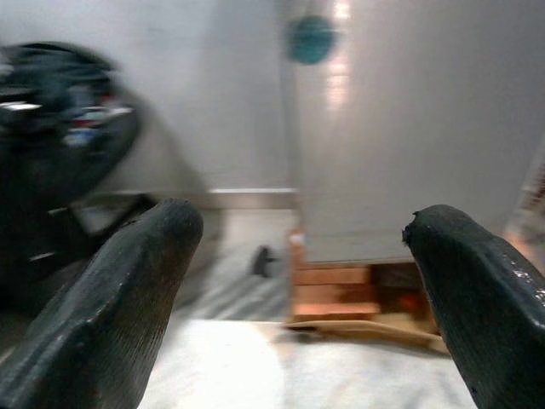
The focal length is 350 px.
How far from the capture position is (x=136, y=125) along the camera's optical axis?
3.091 ft

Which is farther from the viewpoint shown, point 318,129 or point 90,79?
point 90,79

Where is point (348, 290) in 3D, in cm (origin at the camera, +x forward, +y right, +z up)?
(86.8, 19.3, -22.4)

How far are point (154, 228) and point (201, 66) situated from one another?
3.263 feet

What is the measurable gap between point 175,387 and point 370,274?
1.791 feet

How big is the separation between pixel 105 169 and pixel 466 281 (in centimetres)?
88.1

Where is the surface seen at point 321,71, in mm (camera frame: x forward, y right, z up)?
(513, 74, 195)

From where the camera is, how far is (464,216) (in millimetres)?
87

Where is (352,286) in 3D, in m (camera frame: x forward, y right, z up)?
(0.873, 0.205, -0.216)

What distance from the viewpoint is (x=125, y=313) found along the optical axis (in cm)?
6.3

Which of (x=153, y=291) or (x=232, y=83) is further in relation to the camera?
(x=232, y=83)

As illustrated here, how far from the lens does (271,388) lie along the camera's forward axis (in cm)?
77.4

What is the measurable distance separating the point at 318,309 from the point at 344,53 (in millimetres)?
591

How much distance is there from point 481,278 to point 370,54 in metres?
0.495

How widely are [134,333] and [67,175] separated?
837 mm

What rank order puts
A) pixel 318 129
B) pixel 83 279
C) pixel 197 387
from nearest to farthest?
1. pixel 83 279
2. pixel 318 129
3. pixel 197 387

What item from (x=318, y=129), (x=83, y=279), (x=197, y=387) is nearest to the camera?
(x=83, y=279)

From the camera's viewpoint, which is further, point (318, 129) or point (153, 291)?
point (318, 129)

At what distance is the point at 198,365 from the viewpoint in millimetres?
833

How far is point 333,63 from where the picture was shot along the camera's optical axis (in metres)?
0.505

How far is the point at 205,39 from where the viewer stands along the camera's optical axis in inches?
36.53

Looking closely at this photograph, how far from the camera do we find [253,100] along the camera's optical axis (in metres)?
1.026

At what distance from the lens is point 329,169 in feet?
2.028
